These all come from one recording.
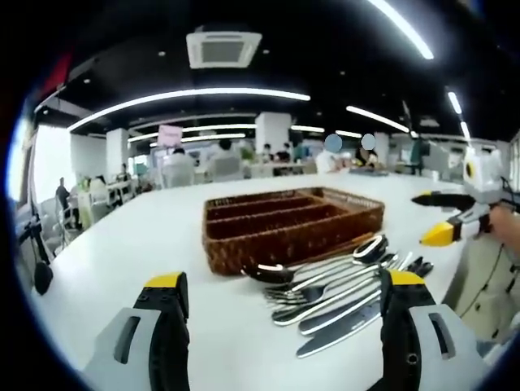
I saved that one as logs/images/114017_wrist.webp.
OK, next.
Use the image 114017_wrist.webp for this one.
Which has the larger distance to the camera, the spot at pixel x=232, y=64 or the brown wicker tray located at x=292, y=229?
The spot at pixel x=232, y=64.
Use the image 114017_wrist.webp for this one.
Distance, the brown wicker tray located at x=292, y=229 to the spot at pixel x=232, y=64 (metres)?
About 2.86 meters.
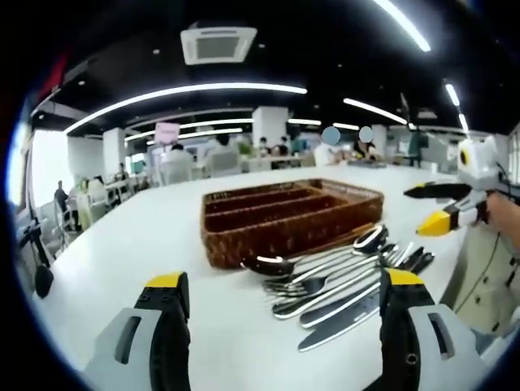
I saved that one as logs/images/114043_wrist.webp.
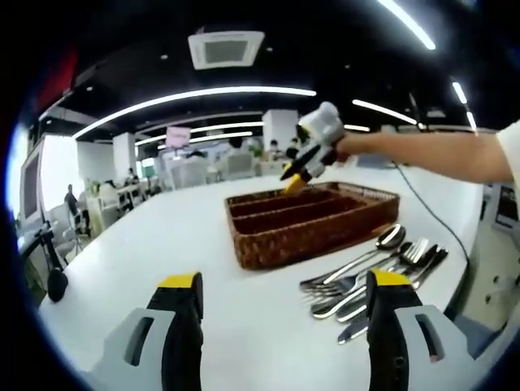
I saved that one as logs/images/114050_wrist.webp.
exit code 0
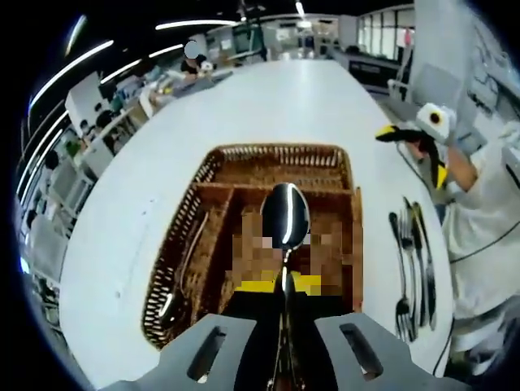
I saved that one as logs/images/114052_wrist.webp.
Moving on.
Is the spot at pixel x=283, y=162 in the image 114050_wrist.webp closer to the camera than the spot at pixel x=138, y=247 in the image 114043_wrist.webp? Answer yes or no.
No.
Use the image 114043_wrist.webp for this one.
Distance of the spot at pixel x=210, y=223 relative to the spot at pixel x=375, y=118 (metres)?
About 5.62 meters.
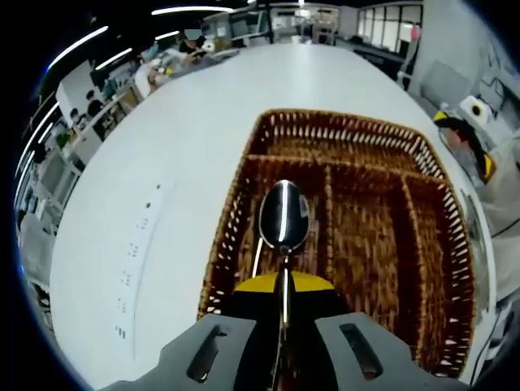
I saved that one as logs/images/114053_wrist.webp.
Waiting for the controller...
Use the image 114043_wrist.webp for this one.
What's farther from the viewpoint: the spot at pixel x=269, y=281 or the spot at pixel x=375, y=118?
The spot at pixel x=375, y=118.
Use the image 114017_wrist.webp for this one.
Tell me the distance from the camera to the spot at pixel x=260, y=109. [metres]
About 4.16 meters.
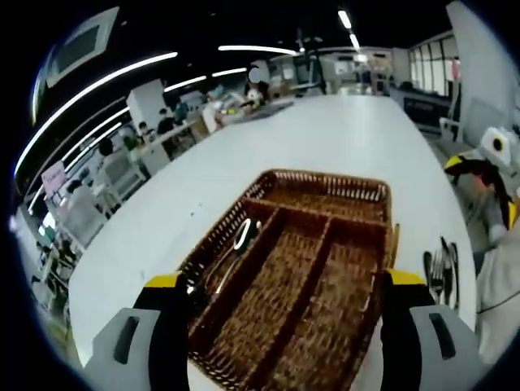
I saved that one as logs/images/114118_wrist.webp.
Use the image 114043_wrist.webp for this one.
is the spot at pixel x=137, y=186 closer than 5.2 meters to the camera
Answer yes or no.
Yes.
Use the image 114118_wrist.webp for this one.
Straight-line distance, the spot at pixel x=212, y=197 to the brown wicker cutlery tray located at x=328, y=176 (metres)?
About 0.29 meters.
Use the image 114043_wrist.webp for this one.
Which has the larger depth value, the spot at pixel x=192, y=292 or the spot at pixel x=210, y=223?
The spot at pixel x=210, y=223.
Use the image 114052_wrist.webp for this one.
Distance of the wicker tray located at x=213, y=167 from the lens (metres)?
About 0.32 meters.
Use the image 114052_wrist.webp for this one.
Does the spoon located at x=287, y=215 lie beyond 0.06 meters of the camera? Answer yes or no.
Yes.
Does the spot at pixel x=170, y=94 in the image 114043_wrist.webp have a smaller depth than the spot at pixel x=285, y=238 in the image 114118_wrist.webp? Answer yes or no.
No.
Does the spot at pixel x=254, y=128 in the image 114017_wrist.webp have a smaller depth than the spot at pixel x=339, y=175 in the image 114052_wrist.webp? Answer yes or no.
No.
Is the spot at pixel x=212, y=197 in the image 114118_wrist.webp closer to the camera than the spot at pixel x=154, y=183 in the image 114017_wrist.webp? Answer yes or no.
Yes.
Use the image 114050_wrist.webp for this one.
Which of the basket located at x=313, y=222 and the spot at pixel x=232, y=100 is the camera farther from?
The spot at pixel x=232, y=100.
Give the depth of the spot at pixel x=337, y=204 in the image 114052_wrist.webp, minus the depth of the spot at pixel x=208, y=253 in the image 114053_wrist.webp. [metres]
0.07 meters.
